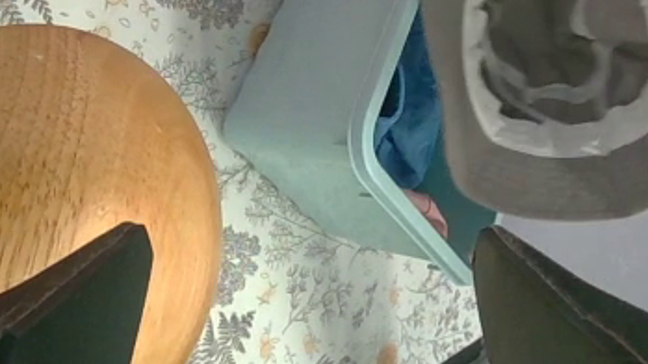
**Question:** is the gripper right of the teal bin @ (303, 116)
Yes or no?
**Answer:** yes

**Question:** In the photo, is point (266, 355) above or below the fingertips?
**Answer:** below

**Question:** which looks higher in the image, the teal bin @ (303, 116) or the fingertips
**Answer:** the teal bin @ (303, 116)

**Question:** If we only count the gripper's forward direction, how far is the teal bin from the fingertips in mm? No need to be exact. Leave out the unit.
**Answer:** 235

